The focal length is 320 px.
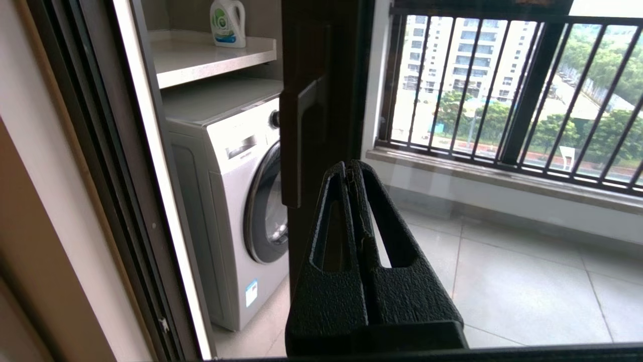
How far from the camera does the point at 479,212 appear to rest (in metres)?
2.10

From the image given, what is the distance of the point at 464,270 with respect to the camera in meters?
1.69

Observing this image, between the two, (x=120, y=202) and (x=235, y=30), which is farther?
(x=235, y=30)

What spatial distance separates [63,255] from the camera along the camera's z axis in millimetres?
587

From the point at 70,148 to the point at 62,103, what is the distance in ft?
0.24

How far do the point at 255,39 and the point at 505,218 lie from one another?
1817 mm

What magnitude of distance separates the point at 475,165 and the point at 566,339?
3.393 ft

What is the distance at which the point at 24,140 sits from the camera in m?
0.48

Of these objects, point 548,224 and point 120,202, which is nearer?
point 120,202

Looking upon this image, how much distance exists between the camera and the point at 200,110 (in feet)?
2.85

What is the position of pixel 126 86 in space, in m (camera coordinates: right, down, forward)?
(-0.350, -0.168, 0.571)

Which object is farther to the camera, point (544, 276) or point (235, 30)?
point (544, 276)

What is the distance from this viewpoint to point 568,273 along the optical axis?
1.69 meters

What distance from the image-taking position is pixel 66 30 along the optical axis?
480 millimetres

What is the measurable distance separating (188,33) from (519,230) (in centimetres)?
202.7

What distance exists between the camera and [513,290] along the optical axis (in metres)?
1.58

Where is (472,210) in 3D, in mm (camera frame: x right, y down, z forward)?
(961, 186, 2112)
